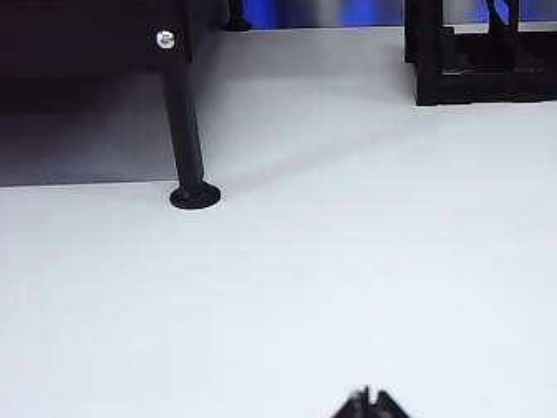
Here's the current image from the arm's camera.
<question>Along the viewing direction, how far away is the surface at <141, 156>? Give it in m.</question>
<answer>Around 0.499 metres</answer>
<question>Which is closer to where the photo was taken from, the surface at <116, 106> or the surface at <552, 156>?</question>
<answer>The surface at <552, 156></answer>
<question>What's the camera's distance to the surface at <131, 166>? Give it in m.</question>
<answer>Around 0.487 metres</answer>
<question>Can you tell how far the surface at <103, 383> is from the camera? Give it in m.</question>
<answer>Around 0.305 metres</answer>
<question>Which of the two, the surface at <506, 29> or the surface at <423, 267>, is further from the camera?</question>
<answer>The surface at <506, 29></answer>
